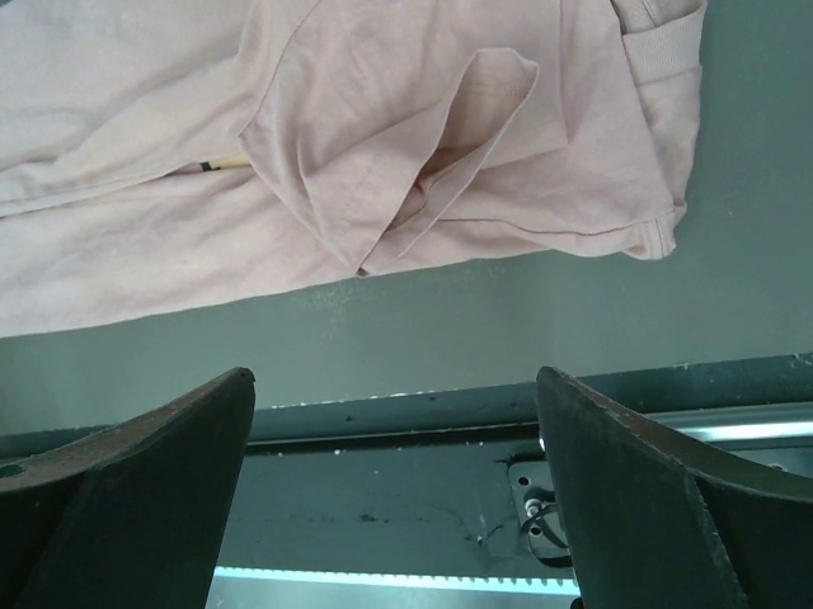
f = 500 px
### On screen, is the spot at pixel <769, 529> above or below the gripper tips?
below

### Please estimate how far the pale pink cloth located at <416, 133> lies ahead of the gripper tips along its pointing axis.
5.8 in

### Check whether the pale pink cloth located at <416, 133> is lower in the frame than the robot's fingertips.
no

